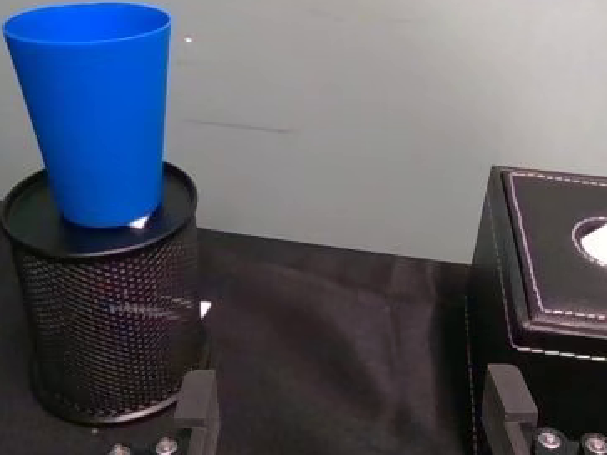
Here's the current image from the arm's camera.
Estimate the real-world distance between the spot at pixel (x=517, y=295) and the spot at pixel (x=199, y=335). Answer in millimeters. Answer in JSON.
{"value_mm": 156}
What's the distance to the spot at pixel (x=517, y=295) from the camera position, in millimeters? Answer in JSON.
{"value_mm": 257}
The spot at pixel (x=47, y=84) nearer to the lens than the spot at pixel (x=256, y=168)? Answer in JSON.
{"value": true}
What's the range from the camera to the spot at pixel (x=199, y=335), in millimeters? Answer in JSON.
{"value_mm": 332}
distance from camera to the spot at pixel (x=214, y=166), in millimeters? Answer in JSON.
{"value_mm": 736}
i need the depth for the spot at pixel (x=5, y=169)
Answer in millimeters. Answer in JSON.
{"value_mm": 803}
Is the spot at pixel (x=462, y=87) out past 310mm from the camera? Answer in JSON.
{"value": true}
